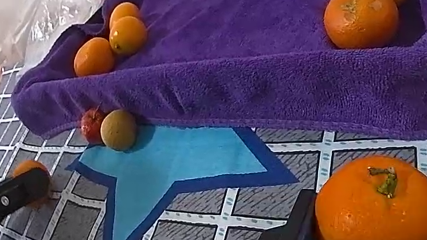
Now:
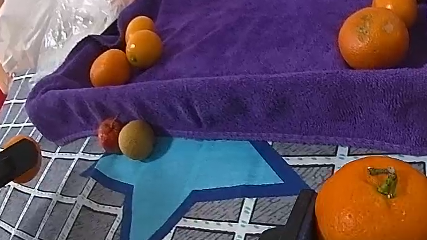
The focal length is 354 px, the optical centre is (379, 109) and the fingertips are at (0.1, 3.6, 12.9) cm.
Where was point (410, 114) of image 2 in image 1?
[400, 96]
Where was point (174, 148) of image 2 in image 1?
[157, 137]
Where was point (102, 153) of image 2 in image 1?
[86, 145]
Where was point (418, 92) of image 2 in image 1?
[408, 72]
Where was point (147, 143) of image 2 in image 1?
[129, 133]
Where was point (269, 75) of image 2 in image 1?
[250, 58]
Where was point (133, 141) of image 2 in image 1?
[115, 131]
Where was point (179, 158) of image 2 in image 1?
[162, 148]
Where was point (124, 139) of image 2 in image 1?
[106, 130]
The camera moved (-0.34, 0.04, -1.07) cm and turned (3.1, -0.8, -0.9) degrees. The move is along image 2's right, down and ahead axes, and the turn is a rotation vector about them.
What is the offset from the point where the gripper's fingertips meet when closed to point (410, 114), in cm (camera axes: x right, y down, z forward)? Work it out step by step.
Match in image 1: (400, 96)
Lens distortion: small
Corrected for the turn = (400, 96) rotated by (-3.1, 0.8, 0.9) degrees = (405, 116)
Disparity in x = 405 - 410 = -5 px, too small to triangulate
Estimated depth ~ 15.8 cm
Right of the camera = (x - centre x) * depth / focal length = (410 - 379) * 15.8 / 354 = 1.4 cm
Down from the camera = (y - centre y) * depth / focal length = (114 - 109) * 15.8 / 354 = 0.2 cm
Offset = (right, down, depth) - fingertips = (1.4, 0.2, 15.8) - (0.1, 3.6, 12.9) = (1.3, -3.4, 2.9) cm
Between the fingers? no
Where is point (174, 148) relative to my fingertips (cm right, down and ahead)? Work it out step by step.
Match in image 1: (157, 137)
Lens distortion: too large to triangulate
Estimated depth ~ 18.9 cm
Right of the camera ~ -12.5 cm
Down from the camera ~ 2.4 cm
Offset = (right, down, depth) - fingertips = (-12.5, 2.4, 18.9) - (0.1, 3.6, 12.9) = (-12.6, -1.2, 6.0) cm
Between the fingers? no
